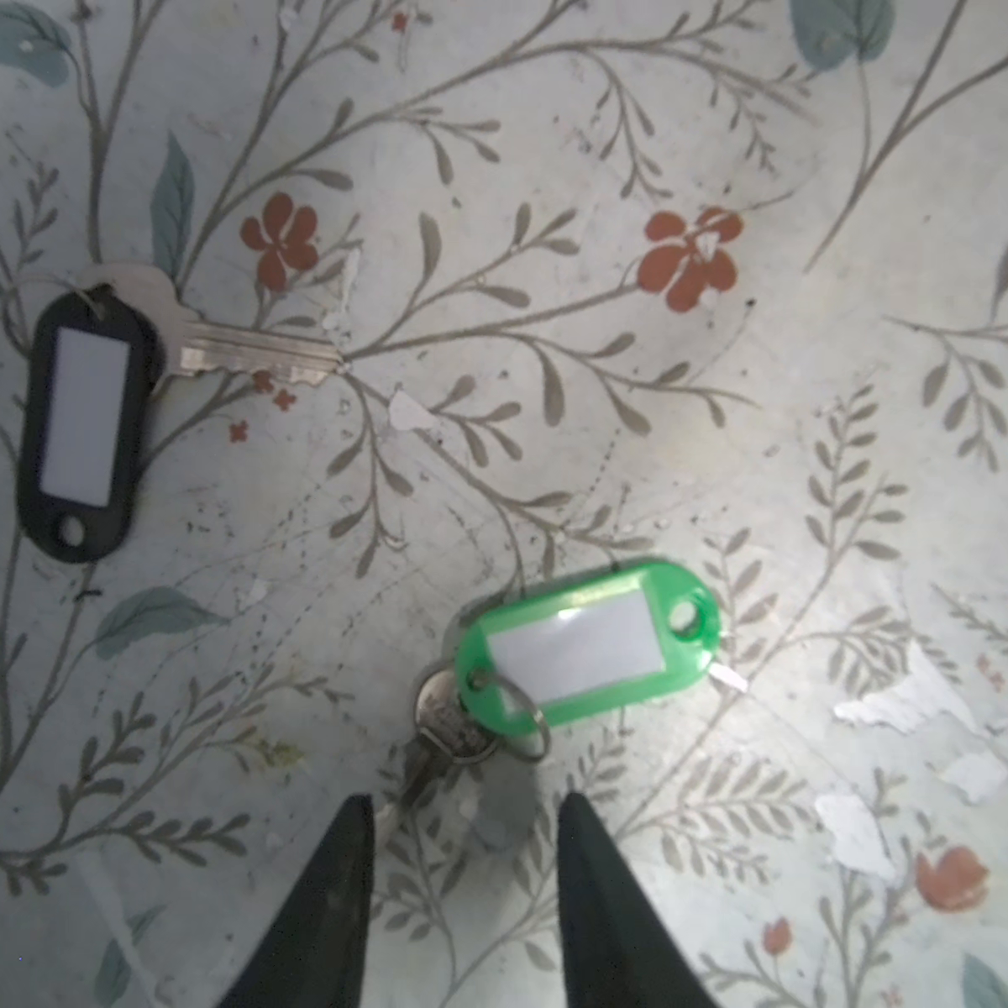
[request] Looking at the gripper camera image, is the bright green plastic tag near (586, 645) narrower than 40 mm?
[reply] yes
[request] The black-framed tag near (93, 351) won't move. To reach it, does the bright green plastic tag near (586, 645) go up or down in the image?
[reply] up
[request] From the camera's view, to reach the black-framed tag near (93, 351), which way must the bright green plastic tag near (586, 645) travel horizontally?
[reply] left
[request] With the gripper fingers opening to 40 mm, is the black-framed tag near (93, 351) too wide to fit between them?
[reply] no
